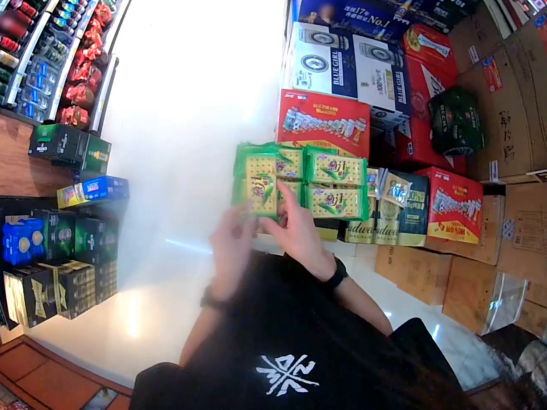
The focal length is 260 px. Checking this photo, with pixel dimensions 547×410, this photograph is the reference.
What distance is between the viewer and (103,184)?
116.6 centimetres

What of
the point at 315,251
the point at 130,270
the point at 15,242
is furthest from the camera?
the point at 130,270

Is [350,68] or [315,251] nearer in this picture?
[315,251]

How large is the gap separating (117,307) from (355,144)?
1759 mm

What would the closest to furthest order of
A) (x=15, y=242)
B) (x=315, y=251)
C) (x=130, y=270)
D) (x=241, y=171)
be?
(x=315, y=251)
(x=241, y=171)
(x=15, y=242)
(x=130, y=270)

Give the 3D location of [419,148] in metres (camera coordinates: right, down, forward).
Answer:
(0.509, -0.190, 0.769)

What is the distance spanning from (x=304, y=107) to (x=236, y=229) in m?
0.439

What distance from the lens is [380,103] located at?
0.724 meters

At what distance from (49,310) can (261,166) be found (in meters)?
1.192

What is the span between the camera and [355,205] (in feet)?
1.645

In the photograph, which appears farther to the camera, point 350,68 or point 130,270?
point 130,270

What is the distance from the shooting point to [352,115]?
71.9cm

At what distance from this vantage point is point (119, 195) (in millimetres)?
1354

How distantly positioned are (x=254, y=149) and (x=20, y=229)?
3.601 feet

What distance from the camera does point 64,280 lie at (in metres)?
0.909

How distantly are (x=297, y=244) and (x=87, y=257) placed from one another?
132.0cm

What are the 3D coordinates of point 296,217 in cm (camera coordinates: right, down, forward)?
(4.0, 2.1, 44.0)

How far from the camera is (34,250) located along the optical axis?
79.2cm

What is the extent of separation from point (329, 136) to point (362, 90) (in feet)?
0.675

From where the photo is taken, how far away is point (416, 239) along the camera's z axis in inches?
25.34

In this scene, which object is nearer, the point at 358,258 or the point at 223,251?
the point at 223,251

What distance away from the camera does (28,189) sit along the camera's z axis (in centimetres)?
98.3

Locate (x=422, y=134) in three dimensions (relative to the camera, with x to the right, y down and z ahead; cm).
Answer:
(53.2, -24.3, 77.3)
